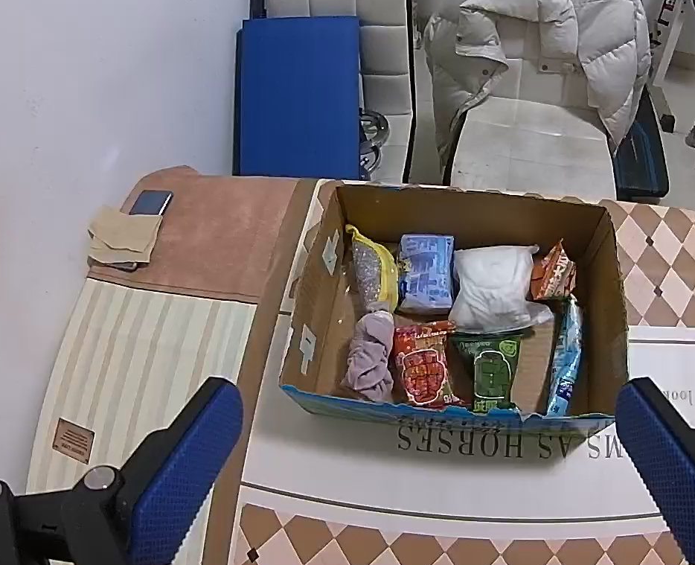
(1) What distance separates the yellow-edged pouch at (373, 275) from the camera in cm?
Solution: 54.7 centimeters
(2) Is the white jacket at (548, 42) farther from the camera than the open cardboard box at (609, 278), or is it the other way around?
Solution: The white jacket
(3) Find the depth of the pink cloth at (367, 356). (Unit: cm)
Solution: 48.0 centimeters
(4) Depth check: which is nearer the camera, the green pack at (489, 371) or the striped mat at (126, 338)?
Solution: The green pack
(5) How much extra depth does pixel (317, 80) have over the blue bottle-like pack at (564, 360) in cm?
Solution: 52.6 centimeters
(6) does the white bag at (493, 286) sit closer to the lens than pixel (277, 114) does
Solution: Yes
(7) How far into the scene is the red snack bag at (423, 364), counting from the camera in cm?
Solution: 48.3 centimeters
